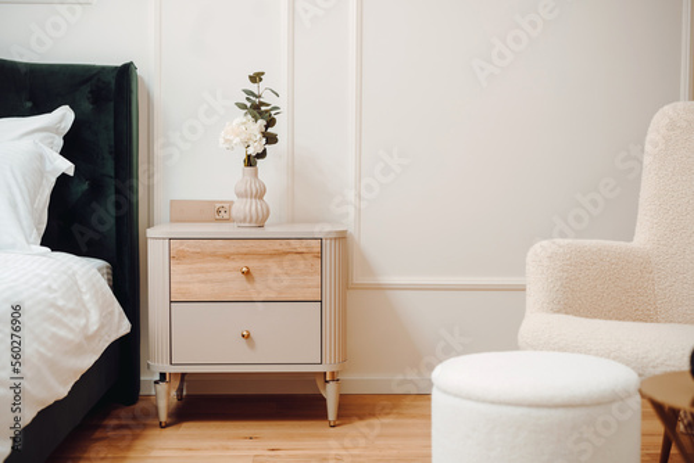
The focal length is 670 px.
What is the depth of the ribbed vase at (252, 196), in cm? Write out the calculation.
Edges: (250, 166), (250, 226)
Actual size: about 20.7 cm
Size in the image = 226 - 166 = 60 px
Depth = focal length * actual size / size in the image = 670 * 20.7 / 60 = 231.2 cm
